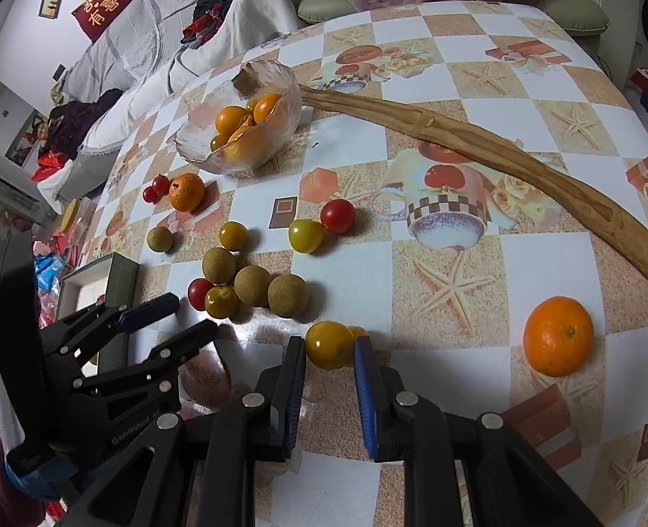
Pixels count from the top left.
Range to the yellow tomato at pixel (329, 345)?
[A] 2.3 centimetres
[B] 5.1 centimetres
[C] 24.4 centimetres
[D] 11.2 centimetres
[D]

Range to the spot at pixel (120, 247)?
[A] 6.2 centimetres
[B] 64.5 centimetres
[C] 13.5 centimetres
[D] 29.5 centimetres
[D]

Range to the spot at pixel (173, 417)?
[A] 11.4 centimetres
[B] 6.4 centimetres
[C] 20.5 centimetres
[B]

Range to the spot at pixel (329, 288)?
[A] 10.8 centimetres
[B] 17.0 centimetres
[B]

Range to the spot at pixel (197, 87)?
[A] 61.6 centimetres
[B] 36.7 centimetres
[B]

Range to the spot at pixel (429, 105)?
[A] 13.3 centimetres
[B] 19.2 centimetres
[B]

